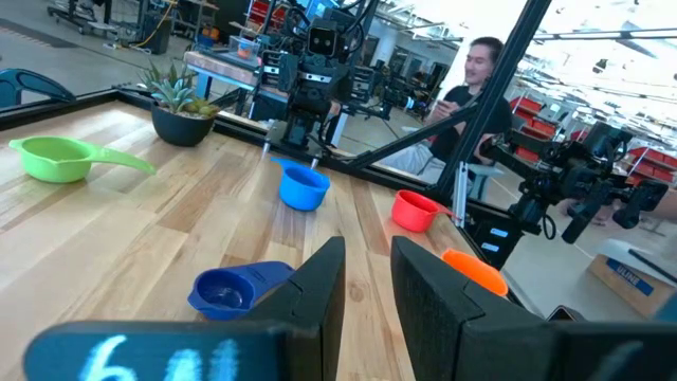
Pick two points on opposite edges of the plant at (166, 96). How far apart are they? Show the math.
Actual span ~ 6.0 cm
Edges: (151, 96), (189, 96)
Span in pixels = 189 - 151 = 38 px
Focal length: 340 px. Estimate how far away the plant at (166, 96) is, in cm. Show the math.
Depth = focal length * actual span / span in pixels = 340 * 6.0 / 38 = 53.7 cm
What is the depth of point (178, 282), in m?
0.317
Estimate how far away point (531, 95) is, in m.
4.031
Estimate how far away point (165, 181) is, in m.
0.470
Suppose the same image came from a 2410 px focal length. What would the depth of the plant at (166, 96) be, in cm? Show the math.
Depth = focal length * actual span / span in pixels = 2410 * 6.0 / 38 = 380.5 cm
